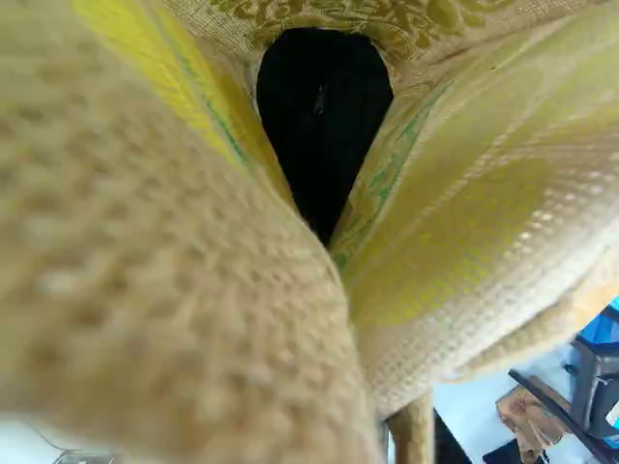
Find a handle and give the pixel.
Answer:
(415, 429)

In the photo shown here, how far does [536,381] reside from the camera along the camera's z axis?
1261 mm

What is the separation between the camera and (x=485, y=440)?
1384 millimetres

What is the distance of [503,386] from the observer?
131.0cm

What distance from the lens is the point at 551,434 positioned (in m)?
1.08

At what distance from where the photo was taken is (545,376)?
1283 millimetres

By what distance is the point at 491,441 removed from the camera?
1.38 m

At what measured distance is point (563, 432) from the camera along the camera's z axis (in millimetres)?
1050

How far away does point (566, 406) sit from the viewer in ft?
3.49
